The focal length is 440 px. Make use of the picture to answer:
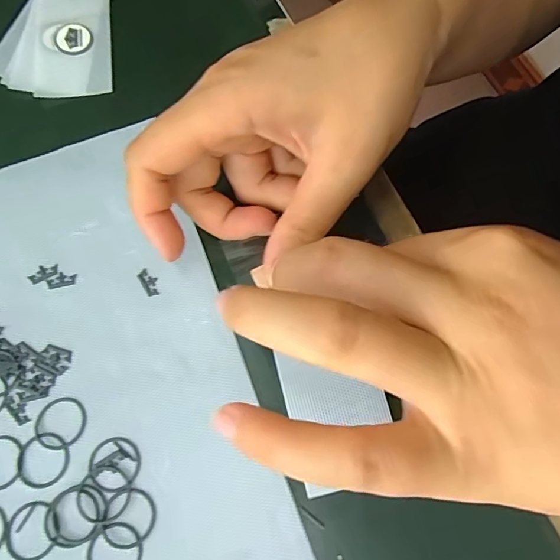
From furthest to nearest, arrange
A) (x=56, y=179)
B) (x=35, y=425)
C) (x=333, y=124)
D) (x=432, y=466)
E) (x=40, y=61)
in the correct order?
(x=40, y=61)
(x=56, y=179)
(x=35, y=425)
(x=333, y=124)
(x=432, y=466)

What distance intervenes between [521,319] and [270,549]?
0.418ft

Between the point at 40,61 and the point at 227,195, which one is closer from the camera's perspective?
the point at 227,195

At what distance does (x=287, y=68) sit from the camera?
0.153 meters

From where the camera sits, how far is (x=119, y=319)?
0.195m

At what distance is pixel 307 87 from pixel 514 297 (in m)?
0.098

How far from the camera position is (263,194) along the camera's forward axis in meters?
0.199

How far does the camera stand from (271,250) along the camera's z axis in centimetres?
18.4

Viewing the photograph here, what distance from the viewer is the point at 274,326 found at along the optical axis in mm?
112

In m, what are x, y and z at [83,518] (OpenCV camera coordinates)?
(-0.076, 0.092, 0.168)

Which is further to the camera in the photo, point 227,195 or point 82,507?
point 227,195

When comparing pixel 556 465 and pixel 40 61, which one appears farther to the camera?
pixel 40 61

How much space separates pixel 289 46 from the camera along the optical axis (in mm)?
155

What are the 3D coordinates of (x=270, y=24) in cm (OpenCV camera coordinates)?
(-0.5, -14.7, 25.1)

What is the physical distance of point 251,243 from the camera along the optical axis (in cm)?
20.0

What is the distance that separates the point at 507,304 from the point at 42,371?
0.593 feet

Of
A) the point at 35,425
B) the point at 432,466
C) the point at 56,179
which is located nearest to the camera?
the point at 432,466

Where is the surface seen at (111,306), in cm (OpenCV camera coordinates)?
(-7.6, 1.2, 19.7)

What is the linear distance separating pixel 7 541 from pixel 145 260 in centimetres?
12.3

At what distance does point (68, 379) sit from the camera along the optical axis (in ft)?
0.613

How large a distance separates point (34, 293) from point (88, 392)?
0.054m

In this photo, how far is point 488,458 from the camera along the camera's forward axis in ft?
0.357

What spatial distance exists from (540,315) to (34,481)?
0.189m
